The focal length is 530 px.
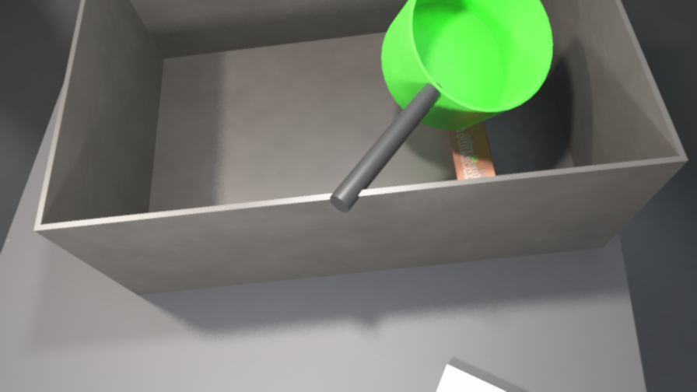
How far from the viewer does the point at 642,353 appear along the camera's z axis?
4.004ft

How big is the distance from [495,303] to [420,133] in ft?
0.854

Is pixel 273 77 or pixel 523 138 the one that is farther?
pixel 273 77

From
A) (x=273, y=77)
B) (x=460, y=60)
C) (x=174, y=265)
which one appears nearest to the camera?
(x=174, y=265)

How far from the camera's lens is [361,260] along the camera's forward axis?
2.102ft

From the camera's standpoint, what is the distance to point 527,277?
65.9 centimetres

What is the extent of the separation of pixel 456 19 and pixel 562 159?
9.44 inches

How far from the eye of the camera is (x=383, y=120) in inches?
30.55

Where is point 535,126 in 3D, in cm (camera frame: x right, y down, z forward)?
(26.5, -9.9, 75.0)

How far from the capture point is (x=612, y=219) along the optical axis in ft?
1.915

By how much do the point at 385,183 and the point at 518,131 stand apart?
8.03 inches

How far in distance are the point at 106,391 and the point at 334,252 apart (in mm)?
328

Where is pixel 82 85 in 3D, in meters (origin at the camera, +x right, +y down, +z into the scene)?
(-0.301, -0.125, 0.600)

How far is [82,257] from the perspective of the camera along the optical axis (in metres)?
0.564

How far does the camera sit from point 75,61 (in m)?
0.592

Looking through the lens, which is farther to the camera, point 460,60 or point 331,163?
point 331,163

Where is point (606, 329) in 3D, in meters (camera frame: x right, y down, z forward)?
(0.303, 0.157, 0.624)

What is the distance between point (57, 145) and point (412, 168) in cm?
43.4

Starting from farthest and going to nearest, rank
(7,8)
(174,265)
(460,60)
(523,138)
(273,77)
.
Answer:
(7,8) → (273,77) → (523,138) → (460,60) → (174,265)

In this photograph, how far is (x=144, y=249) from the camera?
556 millimetres

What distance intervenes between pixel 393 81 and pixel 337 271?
24.3 cm

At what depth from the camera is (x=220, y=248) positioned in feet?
1.872
